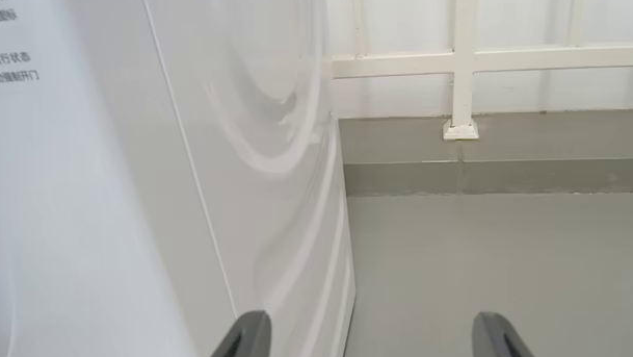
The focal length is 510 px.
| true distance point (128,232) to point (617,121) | 1.081 metres |
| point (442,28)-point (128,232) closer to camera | Point (128,232) |
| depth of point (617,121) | 1.029 metres |
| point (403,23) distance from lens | 1.018 metres |
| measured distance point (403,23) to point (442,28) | 0.074 metres |
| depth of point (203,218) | 0.268 metres |
